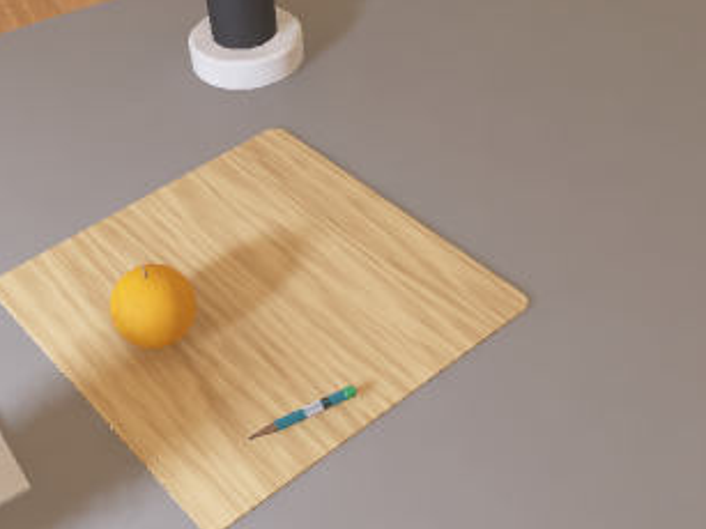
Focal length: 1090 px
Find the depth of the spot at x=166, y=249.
93.7 cm.
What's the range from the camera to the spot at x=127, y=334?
Around 82.5 cm.
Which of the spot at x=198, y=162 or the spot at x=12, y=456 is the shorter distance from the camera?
That's the spot at x=12, y=456.
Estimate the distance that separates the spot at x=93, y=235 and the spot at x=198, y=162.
Roughly 13.2 cm in a straight line.
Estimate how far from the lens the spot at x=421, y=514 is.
Maybe 73.6 cm.
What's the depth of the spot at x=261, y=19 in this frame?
The depth is 108.6 cm.
